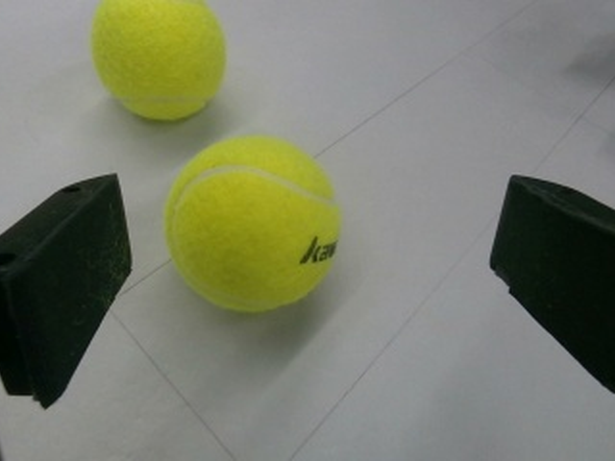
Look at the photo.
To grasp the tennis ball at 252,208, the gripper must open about 6.1 cm.
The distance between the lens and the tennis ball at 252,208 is 13.1 cm.
